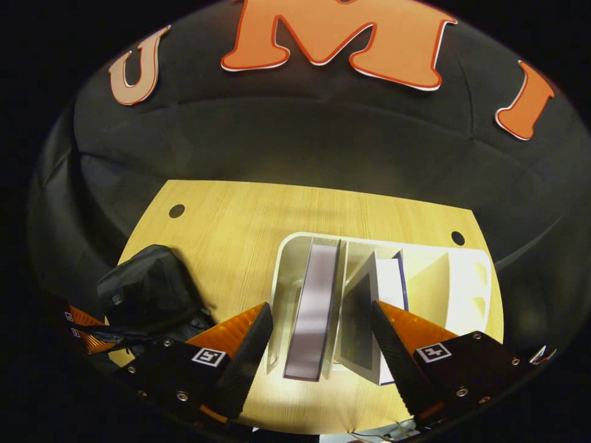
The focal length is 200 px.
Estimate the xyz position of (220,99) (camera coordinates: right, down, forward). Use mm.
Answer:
(-156, -272, 298)

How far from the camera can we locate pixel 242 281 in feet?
1.271

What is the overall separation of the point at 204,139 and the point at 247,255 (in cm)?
33.3

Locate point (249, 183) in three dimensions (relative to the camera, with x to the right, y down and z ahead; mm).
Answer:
(-138, -126, 557)

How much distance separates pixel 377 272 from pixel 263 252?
1.011ft

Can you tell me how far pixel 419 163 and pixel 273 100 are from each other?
348 millimetres

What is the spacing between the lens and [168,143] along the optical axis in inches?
16.31

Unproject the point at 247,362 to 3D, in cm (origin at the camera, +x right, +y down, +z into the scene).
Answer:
(-2.8, 8.4, 7.7)

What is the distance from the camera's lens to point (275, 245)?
441 mm

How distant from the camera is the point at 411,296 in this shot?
11.75 inches

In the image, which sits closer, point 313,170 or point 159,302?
point 159,302

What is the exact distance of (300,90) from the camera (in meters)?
0.265

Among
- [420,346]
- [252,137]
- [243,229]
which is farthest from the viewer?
[243,229]

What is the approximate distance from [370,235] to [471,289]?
28.2cm

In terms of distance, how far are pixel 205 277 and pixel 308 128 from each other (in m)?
0.418

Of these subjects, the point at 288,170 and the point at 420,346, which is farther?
the point at 288,170

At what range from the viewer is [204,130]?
0.377 meters

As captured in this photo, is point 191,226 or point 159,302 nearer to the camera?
point 159,302

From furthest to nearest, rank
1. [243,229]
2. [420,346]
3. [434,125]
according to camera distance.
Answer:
[243,229] → [434,125] → [420,346]

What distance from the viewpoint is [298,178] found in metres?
0.516

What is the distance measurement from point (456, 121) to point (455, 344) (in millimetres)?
409

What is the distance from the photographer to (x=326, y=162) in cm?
43.6

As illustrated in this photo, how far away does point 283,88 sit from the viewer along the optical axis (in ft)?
0.875
